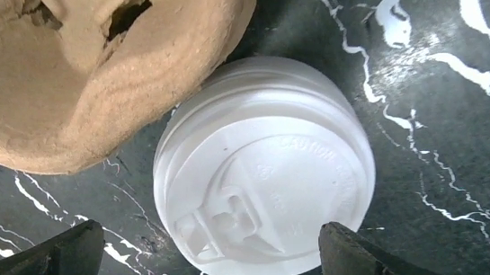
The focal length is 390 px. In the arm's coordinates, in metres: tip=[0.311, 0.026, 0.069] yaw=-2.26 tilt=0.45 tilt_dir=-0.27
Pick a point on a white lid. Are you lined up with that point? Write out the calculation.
White lid: pixel (263, 161)
Spot straight below the gripper: (208, 229)
Error right in the image: about 0.019 m
Error up in the image: about 0.030 m
Image right, in the arm's axes = (cos(yaw), sin(yaw)) = (cos(-2.26), sin(-2.26)) = (-0.636, -0.772)
Image up, in the arm's axes = (-sin(yaw), cos(yaw)) = (0.772, -0.636)
Move = error right * image right + error up * image up = 0.019 * (-0.636, -0.772) + 0.030 * (0.772, -0.636) = (0.011, -0.034) m
Target = tip + move = (0.311, 0.026) + (0.011, -0.034) = (0.322, -0.008) m
Distance to move = sqrt(0.011^2 + (-0.034)^2) = 0.036 m
Lined up (within 0.02 m)? 0.036 >= 0.02, so no
